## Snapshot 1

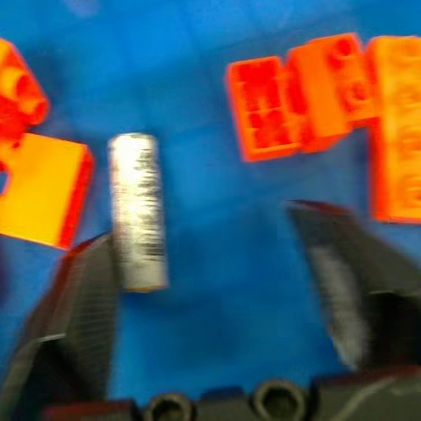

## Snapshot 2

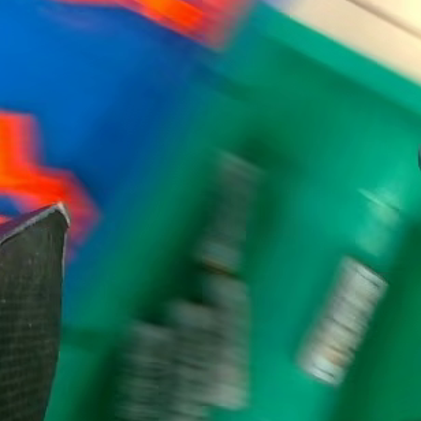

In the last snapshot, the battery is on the right.
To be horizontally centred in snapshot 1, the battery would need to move right.
